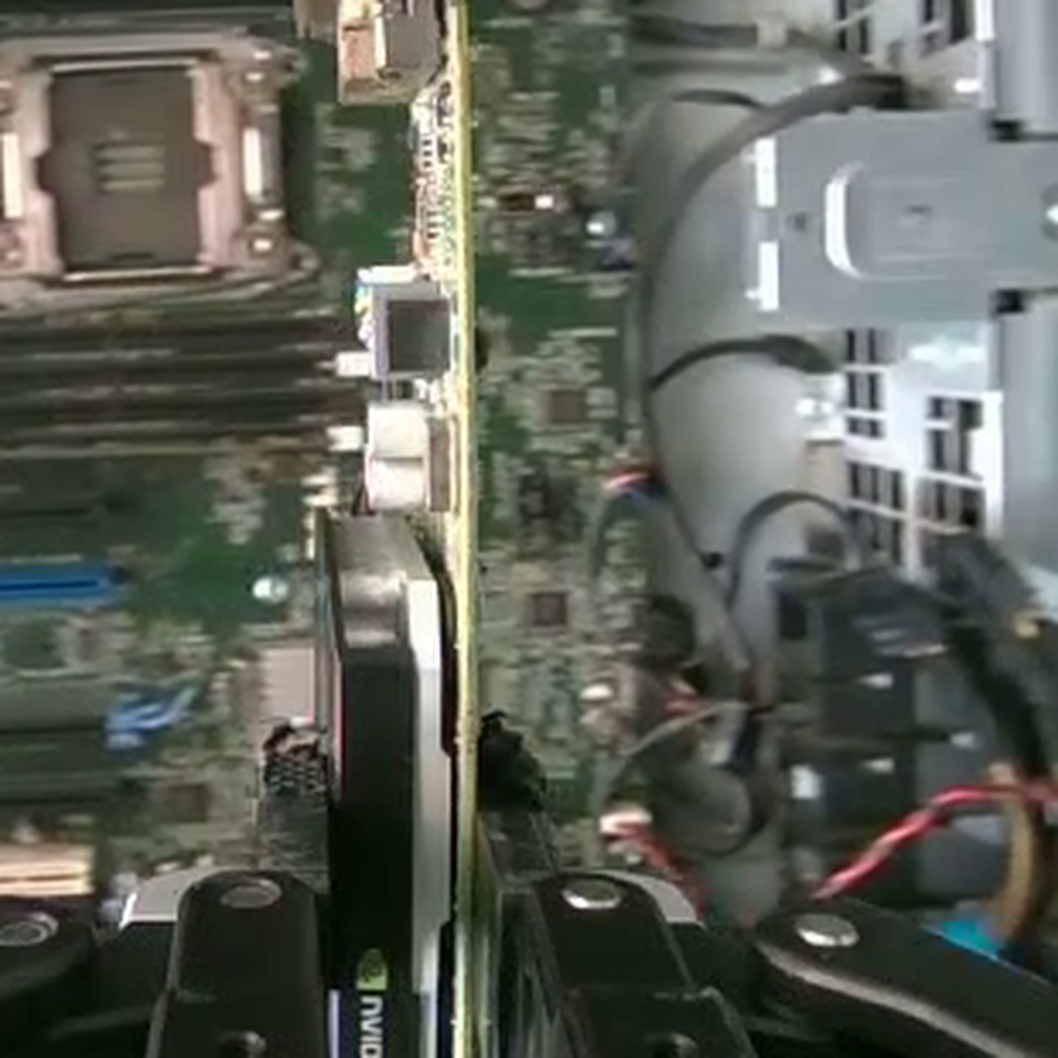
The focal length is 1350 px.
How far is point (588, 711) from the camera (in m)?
0.391
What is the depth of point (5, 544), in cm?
38.2
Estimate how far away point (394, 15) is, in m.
0.144
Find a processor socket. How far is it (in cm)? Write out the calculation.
Position in the image: (124, 151)
Endpoints: (117, 36), (121, 289)
Span in the image = sqrt((121 - 117)^2 + (289 - 36)^2) = 253 px
Actual span ≈ 7.1 cm
Depth = focal length * actual span / span in the image = 1350 * 7.1 / 253 = 37.9 cm
